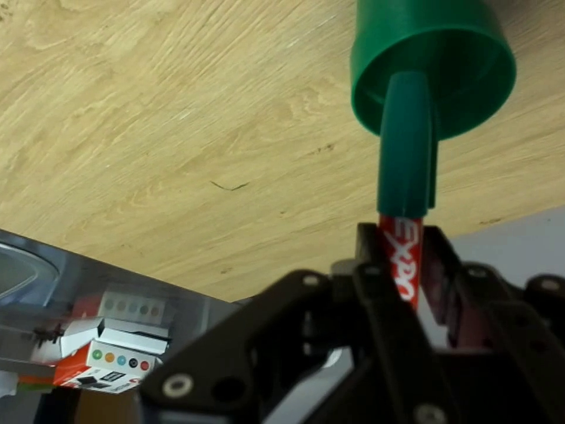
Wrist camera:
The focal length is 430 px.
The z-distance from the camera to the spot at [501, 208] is 462mm.
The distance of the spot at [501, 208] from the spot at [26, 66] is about 459mm.
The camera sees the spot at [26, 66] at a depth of 328mm.
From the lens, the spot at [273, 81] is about 324mm away.
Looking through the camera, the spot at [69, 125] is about 380mm away.
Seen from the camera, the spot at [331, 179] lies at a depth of 427mm.
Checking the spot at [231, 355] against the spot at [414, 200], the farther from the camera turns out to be the spot at [414, 200].
